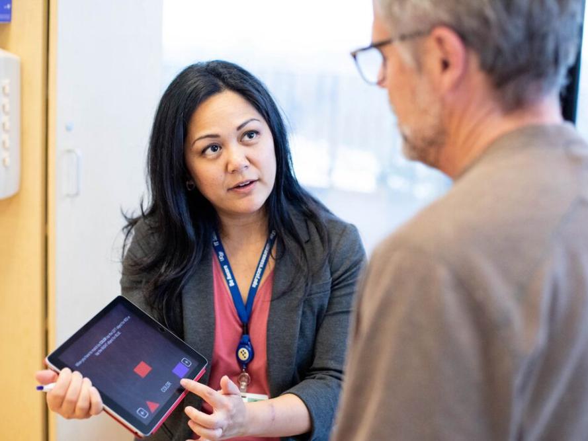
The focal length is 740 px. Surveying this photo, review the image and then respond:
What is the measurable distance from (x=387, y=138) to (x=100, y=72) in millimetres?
907

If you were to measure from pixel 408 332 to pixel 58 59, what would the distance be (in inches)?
66.8

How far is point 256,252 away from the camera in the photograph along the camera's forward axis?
170 cm

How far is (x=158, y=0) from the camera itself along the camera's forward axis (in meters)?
2.36

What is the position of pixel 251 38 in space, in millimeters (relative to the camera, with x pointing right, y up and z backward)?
(-140, 594, -2405)

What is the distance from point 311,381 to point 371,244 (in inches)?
34.3

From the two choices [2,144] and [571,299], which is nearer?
[571,299]

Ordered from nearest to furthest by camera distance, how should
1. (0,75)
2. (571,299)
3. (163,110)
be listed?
(571,299) < (163,110) < (0,75)

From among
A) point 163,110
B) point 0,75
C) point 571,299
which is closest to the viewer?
point 571,299

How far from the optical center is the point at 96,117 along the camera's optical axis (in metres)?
2.26

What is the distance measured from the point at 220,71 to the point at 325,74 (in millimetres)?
741

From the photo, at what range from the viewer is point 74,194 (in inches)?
88.3

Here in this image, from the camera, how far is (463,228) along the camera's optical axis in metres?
0.74

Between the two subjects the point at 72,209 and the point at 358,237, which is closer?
the point at 358,237

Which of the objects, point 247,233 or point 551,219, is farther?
point 247,233

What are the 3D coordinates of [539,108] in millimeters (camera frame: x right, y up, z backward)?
(281, 129, -845)

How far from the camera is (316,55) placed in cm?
232

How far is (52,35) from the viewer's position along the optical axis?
6.97 ft

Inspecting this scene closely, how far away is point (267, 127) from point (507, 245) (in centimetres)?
98

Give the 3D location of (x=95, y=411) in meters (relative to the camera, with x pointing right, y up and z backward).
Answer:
(-0.38, -0.37, -1.43)

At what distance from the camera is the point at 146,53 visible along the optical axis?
2367 millimetres

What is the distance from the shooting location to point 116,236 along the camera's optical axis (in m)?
2.39

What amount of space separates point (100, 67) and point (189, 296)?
3.13 feet
